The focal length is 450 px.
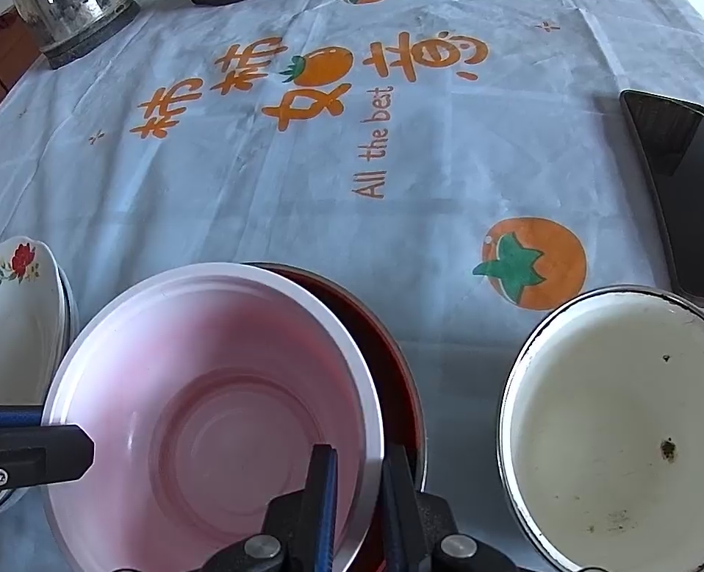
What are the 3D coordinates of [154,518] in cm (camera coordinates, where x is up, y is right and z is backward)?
(-8.5, -7.5, -14.0)

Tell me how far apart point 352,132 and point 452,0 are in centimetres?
21.1

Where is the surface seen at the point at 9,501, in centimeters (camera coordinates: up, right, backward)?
(-10.3, -17.7, -16.1)

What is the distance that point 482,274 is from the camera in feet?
0.68

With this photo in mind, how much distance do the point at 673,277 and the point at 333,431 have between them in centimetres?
18.0

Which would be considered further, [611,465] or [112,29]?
[112,29]

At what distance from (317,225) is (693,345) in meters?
0.19

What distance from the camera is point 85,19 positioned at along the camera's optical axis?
0.46 meters

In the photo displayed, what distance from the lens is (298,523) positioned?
0.08 meters

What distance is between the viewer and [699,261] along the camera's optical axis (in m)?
0.18

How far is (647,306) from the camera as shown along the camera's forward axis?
0.14 meters

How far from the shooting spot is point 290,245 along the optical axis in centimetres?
23.7

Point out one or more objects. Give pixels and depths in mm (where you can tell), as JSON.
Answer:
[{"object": "red bowl", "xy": [399, 365]}, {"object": "tablecloth", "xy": [230, 248], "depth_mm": 245}]

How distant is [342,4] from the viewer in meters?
0.38

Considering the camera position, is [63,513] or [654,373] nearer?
[63,513]

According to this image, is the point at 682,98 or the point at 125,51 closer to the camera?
the point at 682,98

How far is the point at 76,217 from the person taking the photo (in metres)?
0.29

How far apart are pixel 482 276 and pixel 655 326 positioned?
0.276ft
